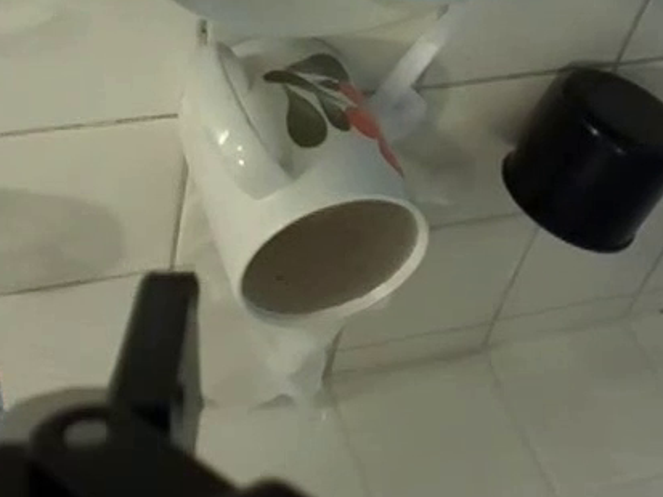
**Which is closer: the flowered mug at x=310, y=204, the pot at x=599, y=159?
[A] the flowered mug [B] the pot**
A

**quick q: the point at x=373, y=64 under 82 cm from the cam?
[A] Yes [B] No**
A

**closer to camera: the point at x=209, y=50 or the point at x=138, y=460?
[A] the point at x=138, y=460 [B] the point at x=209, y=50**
A

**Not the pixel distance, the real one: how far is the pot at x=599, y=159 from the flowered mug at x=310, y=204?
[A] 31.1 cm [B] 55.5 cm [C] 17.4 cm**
C

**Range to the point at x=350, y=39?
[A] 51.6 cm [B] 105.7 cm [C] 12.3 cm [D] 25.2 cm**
A

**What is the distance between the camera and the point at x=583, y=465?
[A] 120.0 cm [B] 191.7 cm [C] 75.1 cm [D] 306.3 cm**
C

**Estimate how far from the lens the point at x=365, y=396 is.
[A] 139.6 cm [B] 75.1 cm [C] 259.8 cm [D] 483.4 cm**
B

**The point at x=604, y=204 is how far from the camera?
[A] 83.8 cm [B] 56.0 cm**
B

